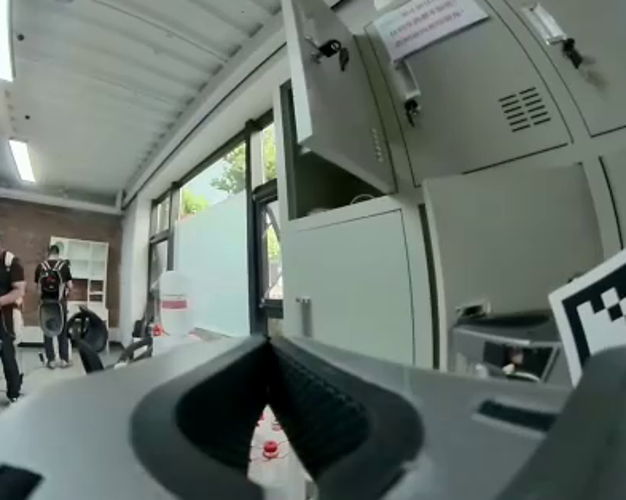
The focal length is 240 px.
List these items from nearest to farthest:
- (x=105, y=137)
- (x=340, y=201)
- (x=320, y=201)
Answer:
(x=320, y=201), (x=340, y=201), (x=105, y=137)

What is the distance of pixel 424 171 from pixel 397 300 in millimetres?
220

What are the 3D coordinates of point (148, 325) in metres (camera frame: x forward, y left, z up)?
(3.031, 2.368, -1.205)

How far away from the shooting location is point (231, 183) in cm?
214.2

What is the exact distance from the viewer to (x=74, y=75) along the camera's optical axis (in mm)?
1040

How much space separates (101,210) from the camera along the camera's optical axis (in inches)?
127.00

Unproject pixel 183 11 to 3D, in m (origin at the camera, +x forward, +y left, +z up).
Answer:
(0.931, 0.765, 1.503)

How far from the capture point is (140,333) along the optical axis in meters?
2.988

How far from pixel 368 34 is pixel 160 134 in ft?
8.782

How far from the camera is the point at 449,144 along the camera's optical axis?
0.355 meters

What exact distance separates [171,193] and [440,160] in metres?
3.399

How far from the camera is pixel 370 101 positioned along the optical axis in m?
0.404

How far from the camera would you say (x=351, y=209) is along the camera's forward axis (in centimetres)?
46.6

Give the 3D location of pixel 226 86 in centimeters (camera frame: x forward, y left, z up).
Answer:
(149.8, 63.0, 125.0)

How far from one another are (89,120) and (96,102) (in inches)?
13.33

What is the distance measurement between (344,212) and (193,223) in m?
2.467

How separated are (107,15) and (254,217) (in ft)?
5.822

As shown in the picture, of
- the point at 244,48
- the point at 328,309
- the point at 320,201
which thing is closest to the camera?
the point at 328,309

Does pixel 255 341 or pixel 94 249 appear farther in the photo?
pixel 94 249

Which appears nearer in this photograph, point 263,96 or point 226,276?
point 263,96

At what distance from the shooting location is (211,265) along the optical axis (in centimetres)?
221.7

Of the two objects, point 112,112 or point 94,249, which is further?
point 94,249

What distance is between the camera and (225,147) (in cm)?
212.9
